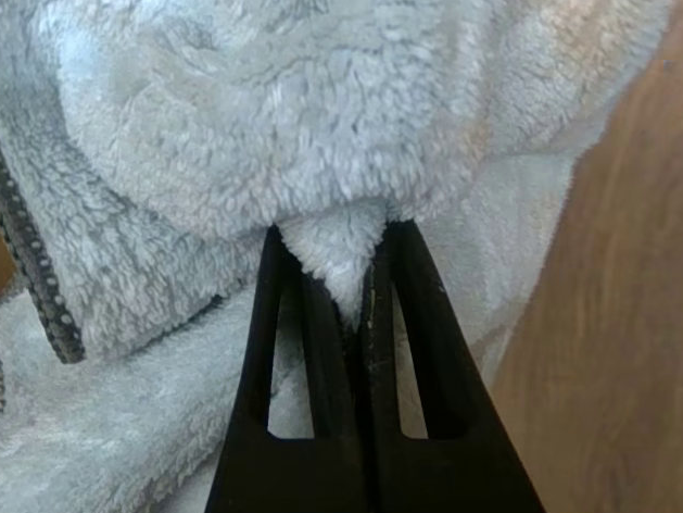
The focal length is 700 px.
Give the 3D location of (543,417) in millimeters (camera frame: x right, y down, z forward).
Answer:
(148, 120, 530)

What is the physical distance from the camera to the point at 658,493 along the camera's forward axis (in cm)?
57.3

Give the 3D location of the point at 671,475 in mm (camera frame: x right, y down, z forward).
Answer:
(256, 171, 564)

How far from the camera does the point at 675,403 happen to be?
0.532 metres

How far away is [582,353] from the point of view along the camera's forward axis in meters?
0.506

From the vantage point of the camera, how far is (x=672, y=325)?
50.1 centimetres

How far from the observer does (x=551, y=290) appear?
0.480 metres

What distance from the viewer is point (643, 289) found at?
0.486 metres

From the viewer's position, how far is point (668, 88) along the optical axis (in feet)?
1.399

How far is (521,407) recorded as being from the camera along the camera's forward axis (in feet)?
1.718

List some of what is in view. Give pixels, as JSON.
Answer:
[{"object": "pale blue-white cloth", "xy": [260, 69]}]
